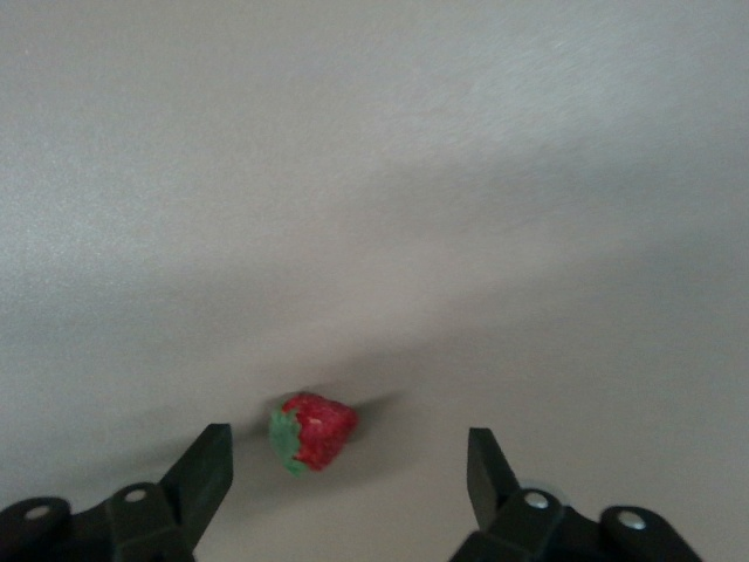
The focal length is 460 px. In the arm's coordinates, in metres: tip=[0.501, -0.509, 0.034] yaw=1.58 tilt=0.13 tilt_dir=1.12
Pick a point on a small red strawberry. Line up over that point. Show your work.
Small red strawberry: at (313, 426)
Where the gripper would land: (347, 435)
Error right in the image ~ -0.014 m
Error up in the image ~ 0.007 m
Image right, in the arm's axes = (cos(yaw), sin(yaw)) = (cos(1.58), sin(1.58)) = (-0.009, 1.000)
Image up, in the arm's axes = (-sin(yaw), cos(yaw)) = (-1.000, -0.009)
Move = error right * image right + error up * image up = -0.014 * (-0.009, 1.000) + 0.007 * (-1.000, -0.009) = (-0.007, -0.014) m
New position = tip + move = (0.501, -0.509) + (-0.007, -0.014) = (0.494, -0.523) m
Length of the move = sqrt((-0.007)**2 + (-0.014)**2) = 0.016 m
Lined up before moving (within 0.02 m)? 0.016 < 0.02, so yes
